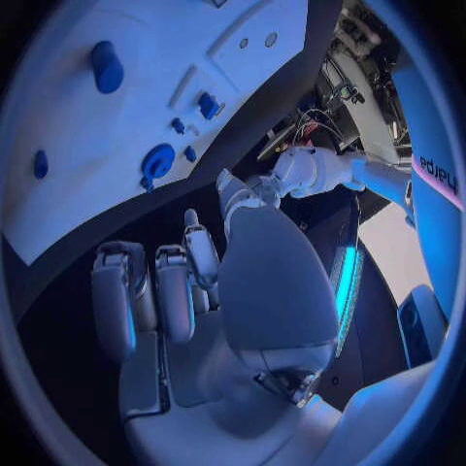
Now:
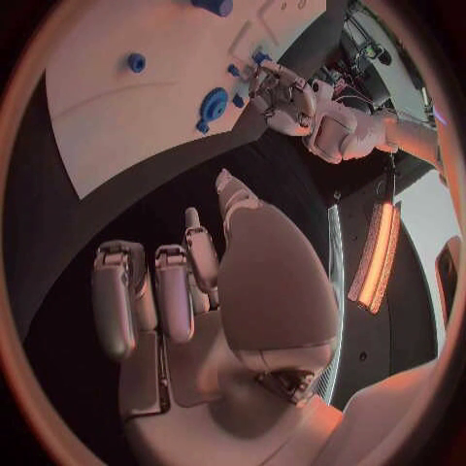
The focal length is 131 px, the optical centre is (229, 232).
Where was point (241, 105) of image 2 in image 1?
[193, 158]
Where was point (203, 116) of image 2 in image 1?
[145, 175]
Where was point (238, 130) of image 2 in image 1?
[197, 174]
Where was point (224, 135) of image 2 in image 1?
[181, 181]
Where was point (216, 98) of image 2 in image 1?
[158, 156]
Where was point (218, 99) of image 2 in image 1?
[162, 157]
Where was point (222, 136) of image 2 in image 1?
[178, 182]
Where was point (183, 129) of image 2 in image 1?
[125, 189]
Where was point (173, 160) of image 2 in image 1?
[120, 214]
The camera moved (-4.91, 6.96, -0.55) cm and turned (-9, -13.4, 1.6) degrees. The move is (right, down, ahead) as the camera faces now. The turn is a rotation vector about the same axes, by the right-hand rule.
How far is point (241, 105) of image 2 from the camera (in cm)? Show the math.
In image 1: (193, 158)
Lens distortion: too large to triangulate
Depth ≈ 23.9 cm
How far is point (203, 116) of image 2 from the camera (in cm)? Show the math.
In image 1: (145, 175)
Lens distortion: too large to triangulate
Depth ≈ 20.6 cm
